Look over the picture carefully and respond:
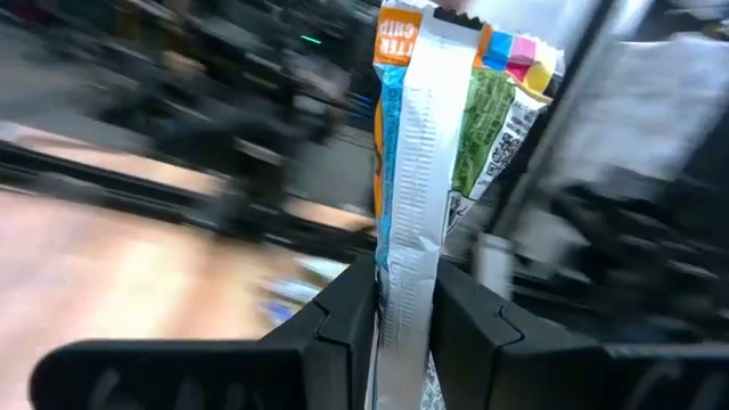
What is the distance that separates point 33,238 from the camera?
15.98 inches

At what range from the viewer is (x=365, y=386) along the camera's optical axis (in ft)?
0.25

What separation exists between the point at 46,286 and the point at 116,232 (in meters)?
0.12

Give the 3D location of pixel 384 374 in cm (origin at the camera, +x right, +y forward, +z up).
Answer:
(0.4, 9.3, -4.2)

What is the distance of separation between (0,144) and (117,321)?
1.328 feet

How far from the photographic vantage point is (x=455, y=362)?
75 millimetres

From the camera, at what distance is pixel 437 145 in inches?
3.21

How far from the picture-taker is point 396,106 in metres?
0.08

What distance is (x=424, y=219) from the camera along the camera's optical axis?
84mm

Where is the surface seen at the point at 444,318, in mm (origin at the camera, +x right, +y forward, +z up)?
(17, 80, -24)

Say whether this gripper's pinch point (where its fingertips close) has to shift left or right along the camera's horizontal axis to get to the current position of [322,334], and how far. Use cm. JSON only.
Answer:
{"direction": "left", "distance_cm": 1.8}

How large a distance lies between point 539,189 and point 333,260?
335mm

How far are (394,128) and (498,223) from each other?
53.4cm

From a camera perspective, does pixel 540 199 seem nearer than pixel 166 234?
No

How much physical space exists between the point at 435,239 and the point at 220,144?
0.27 metres

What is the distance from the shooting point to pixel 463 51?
82 millimetres

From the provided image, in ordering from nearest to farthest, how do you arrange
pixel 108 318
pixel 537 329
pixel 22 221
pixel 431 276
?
pixel 537 329, pixel 431 276, pixel 108 318, pixel 22 221

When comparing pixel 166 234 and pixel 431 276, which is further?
pixel 166 234

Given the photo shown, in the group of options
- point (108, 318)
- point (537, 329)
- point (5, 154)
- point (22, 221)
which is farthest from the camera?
point (5, 154)

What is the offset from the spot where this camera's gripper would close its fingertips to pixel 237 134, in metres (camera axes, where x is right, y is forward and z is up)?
(-0.121, 0.206, 0.082)

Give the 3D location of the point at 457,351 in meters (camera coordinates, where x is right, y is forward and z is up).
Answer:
(0.018, 0.074, -0.028)

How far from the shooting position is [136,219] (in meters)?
0.50

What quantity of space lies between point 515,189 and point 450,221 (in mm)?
502

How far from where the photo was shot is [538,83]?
0.09m

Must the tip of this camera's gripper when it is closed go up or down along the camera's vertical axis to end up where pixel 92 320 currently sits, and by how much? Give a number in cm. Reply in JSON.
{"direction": "down", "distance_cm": 8.5}

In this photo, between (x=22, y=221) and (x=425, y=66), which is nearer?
(x=425, y=66)

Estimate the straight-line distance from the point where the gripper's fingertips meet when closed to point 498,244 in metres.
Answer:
0.51
